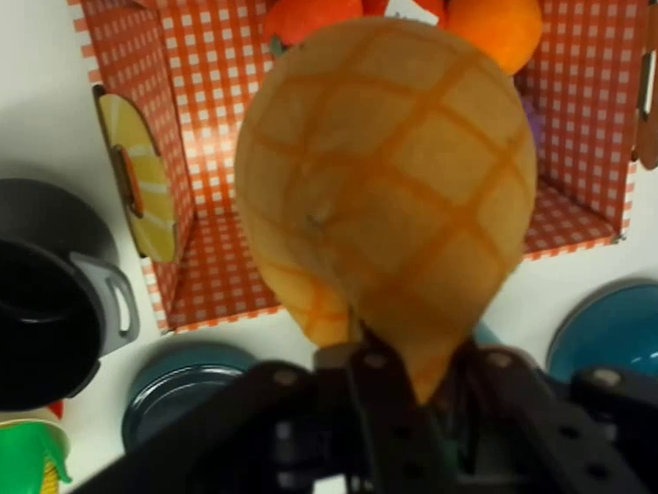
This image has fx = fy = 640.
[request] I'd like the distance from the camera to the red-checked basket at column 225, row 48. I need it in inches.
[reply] Estimated at 14.4 in.
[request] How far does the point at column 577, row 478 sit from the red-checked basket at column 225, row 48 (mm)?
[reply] About 325 mm, straight-line.
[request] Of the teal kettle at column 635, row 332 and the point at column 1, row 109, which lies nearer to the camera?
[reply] Looks like the point at column 1, row 109.
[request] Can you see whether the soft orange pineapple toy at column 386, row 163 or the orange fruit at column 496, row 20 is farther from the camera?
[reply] The orange fruit.
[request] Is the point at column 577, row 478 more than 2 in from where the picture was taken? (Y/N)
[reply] Y
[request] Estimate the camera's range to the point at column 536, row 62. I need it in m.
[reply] About 0.390 m.
